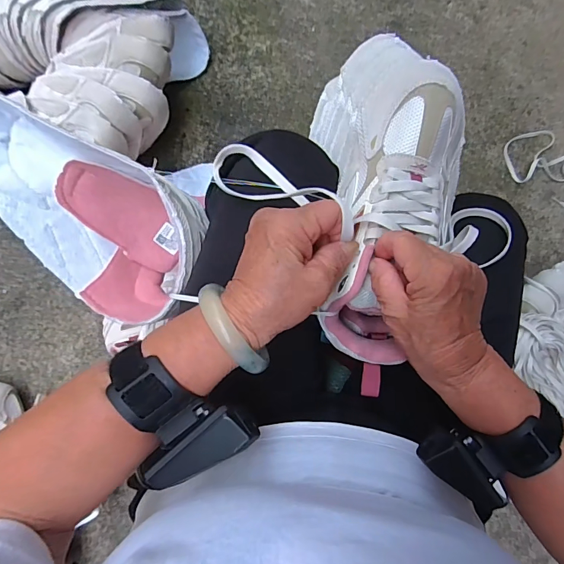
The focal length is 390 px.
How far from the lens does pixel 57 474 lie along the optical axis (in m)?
0.23

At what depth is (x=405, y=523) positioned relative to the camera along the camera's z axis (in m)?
0.21

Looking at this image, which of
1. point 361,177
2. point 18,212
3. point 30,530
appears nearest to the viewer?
point 30,530

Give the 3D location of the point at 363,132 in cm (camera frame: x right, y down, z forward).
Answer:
(7.1, -11.8, 32.5)

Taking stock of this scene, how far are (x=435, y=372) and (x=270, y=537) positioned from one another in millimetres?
141

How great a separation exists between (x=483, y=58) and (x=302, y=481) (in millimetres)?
875

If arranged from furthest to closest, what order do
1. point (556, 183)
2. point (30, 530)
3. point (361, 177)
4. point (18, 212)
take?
point (556, 183)
point (18, 212)
point (361, 177)
point (30, 530)

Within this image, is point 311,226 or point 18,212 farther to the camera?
point 18,212

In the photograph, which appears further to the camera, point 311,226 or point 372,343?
point 372,343

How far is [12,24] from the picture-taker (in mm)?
710

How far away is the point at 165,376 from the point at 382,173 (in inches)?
8.36

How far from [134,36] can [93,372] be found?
1.899 feet

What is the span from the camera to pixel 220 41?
0.82 meters

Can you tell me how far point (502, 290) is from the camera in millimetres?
394

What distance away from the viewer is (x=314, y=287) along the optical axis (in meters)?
0.25

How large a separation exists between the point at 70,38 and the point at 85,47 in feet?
0.08

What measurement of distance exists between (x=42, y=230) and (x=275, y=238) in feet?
0.94

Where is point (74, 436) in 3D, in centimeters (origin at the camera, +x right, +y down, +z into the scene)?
(-11.2, 8.9, 23.1)

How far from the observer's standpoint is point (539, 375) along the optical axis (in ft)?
1.92

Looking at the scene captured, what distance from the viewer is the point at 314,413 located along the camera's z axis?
12.62 inches

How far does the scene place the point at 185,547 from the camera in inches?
7.55

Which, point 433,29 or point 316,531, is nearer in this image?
point 316,531

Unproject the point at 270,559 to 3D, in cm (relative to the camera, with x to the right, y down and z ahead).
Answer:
(-0.5, 14.2, 18.4)
